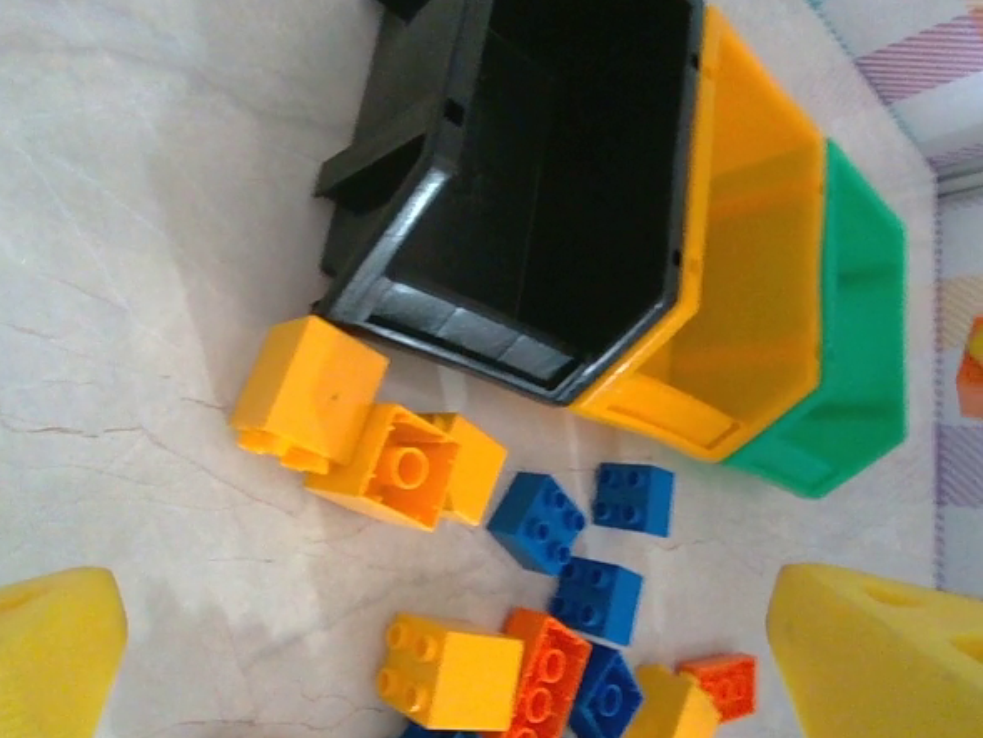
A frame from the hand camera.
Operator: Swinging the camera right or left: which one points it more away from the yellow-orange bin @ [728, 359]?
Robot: left
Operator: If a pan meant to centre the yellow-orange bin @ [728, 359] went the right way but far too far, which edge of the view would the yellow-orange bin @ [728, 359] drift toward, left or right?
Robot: left
